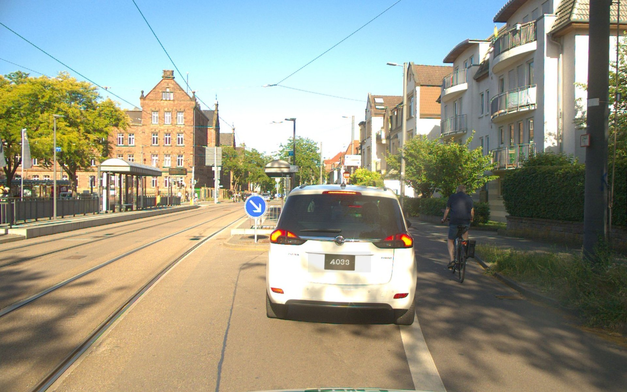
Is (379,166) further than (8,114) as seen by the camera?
Yes

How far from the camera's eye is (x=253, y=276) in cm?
968

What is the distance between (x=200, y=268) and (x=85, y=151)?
4696cm

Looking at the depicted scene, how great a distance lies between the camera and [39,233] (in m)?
17.9

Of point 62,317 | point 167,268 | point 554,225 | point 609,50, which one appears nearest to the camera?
point 62,317

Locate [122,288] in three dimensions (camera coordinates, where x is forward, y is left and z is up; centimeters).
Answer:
(858, 320, -149)

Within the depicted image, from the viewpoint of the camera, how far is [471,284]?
969 centimetres

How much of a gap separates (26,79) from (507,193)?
182 feet

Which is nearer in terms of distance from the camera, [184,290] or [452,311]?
[452,311]

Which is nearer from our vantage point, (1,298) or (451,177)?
(1,298)

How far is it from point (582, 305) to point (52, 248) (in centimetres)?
1348

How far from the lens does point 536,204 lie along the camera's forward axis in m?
17.2

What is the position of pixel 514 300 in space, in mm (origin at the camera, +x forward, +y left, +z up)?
(8193, -3037, -1596)

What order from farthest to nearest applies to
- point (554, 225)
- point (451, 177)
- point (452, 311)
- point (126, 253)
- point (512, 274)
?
1. point (451, 177)
2. point (554, 225)
3. point (126, 253)
4. point (512, 274)
5. point (452, 311)

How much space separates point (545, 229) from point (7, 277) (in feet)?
48.0

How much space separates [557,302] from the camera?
7.71 metres

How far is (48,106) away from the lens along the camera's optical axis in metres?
53.4

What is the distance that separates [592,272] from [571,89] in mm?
18924

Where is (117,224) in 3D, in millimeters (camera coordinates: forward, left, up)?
(25740, 9832, -1473)

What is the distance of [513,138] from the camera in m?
28.6

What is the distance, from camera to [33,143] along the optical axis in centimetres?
4912

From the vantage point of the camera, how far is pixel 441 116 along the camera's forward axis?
4119 cm

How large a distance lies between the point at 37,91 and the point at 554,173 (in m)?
49.2
